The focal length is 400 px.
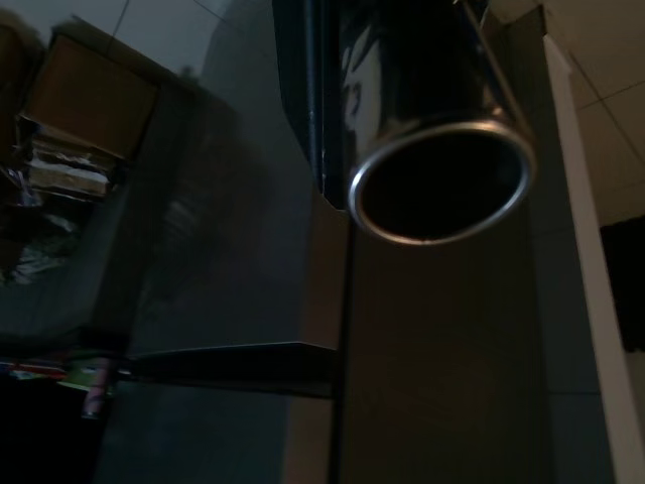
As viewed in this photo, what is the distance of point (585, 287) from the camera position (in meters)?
0.68

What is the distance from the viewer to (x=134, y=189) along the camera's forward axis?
1.00 meters

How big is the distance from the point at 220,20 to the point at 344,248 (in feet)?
2.65

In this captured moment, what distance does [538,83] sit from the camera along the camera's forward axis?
2.775ft

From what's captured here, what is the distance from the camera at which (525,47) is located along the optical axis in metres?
0.88

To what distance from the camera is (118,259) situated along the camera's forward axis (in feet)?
3.06

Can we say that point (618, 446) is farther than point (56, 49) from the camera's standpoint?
No

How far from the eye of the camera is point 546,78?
0.84 metres

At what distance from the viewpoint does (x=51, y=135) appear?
3.179 ft

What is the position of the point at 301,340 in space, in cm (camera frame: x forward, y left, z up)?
(33.5, 1.7, -7.5)

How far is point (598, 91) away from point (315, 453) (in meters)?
1.19

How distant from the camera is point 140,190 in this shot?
100.7 cm

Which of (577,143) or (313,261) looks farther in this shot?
(577,143)

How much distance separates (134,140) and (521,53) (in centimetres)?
96.8

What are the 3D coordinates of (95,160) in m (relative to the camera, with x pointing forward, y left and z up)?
(1.014, 0.579, 0.229)

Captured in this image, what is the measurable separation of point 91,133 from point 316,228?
0.88 m

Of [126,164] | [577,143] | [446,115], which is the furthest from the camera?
[126,164]

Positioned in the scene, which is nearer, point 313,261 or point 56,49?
point 313,261

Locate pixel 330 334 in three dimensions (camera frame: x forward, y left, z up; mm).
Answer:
(352, -7, -73)

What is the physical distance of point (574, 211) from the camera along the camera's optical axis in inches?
29.84

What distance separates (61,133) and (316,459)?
996mm

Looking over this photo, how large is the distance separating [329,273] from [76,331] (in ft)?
2.70

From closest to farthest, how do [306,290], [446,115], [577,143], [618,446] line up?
1. [446,115]
2. [306,290]
3. [618,446]
4. [577,143]
